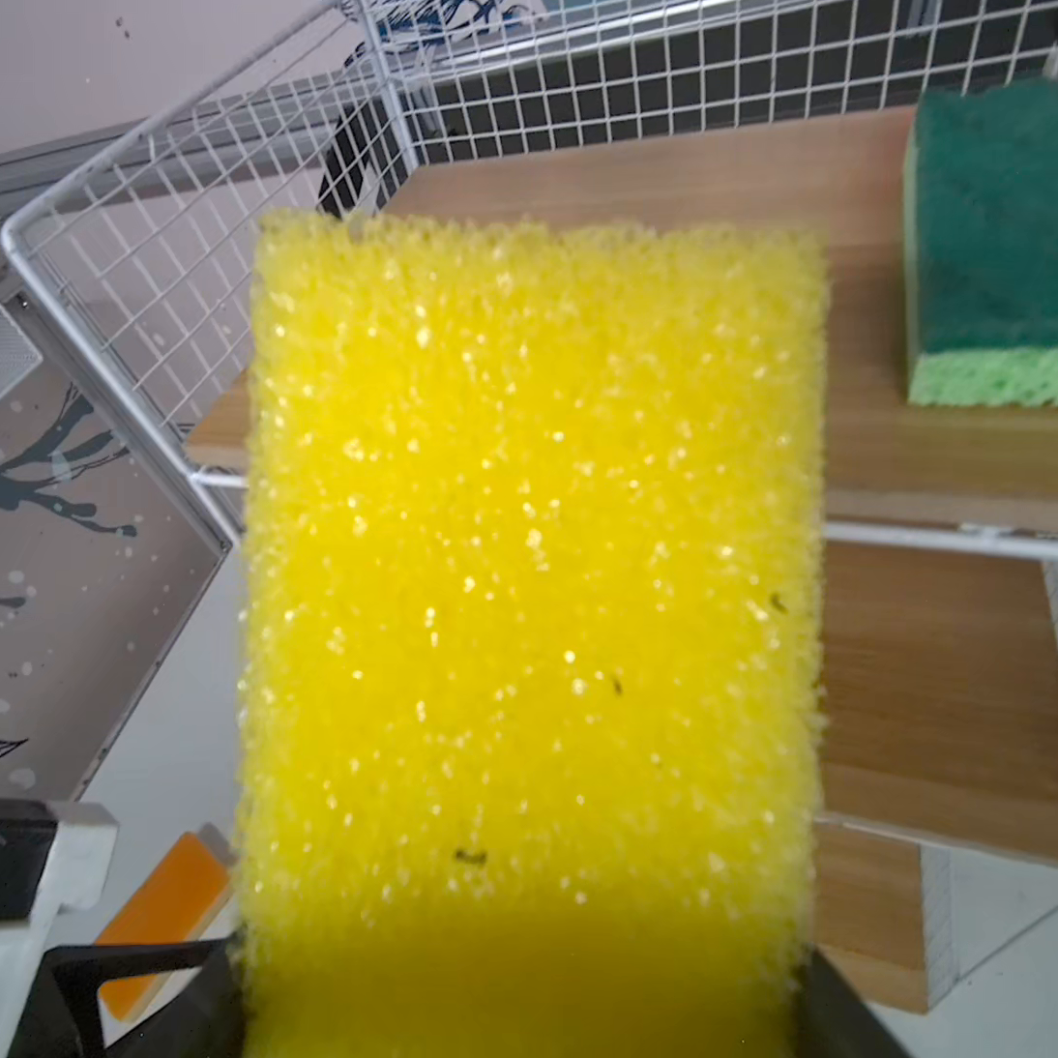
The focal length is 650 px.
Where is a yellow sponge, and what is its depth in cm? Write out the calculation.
Position in the image: (530, 584)
Edge pixels: (242, 676), (819, 691)
Apparent size = √((819 - 242)² + (691 - 676)²) = 577 px
Real size ≈ 6.6 cm
Depth = focal length × real size / apparent size = 650 × 6.6 / 577 = 7.4 cm
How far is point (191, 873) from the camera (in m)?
0.552
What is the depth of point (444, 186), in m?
0.296
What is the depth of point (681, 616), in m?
0.072
